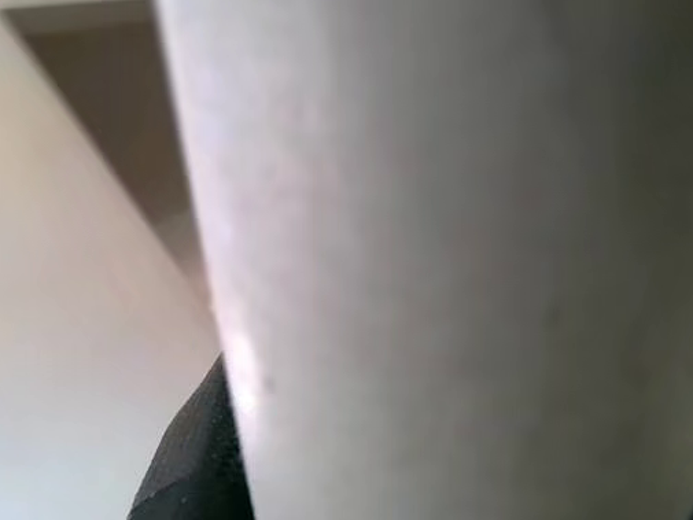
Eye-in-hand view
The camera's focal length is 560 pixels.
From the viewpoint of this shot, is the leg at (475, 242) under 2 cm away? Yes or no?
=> no
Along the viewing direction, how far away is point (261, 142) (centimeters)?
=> The camera is 4.7 cm from point (261, 142).
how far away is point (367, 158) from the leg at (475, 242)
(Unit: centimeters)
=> Somewhere around 1.1 cm.
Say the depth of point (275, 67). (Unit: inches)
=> That's 1.7 in.
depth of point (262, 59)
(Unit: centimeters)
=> Approximately 4.4 cm.
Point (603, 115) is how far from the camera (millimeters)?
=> Point (603, 115) sits about 39 mm away.
